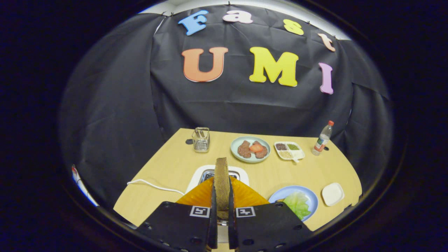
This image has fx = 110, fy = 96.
From this vantage point, how far off is the spot at pixel (137, 109), in metres?
0.543 metres
Taking 0.34 metres as the threshold, is the spot at pixel (303, 142) beyond it from the camera?
yes
Let me check the distance from the compartment dish at pixel (289, 151) to the spot at pixel (228, 67). Give it in metres.
0.700 metres
What's the depth of the compartment dish at pixel (289, 151) in this frame, in metres?
0.529 metres
So how far away from us is the spot at pixel (228, 67) in this picture, in metres?
0.656 metres
I want to know how far the spot at pixel (298, 135) is from the spot at pixel (157, 83). Give it in metres.
1.220 metres
The spot at pixel (298, 135): less than 0.58 metres from camera?
no
